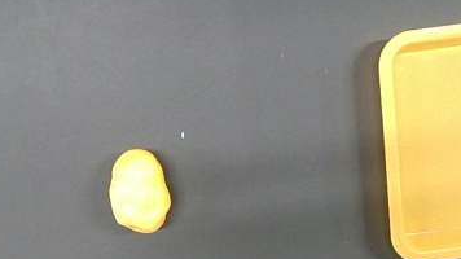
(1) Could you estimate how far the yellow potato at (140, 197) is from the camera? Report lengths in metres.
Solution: 0.540
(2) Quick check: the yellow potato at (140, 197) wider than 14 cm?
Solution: No
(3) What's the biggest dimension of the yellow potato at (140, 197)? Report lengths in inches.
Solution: 3.6
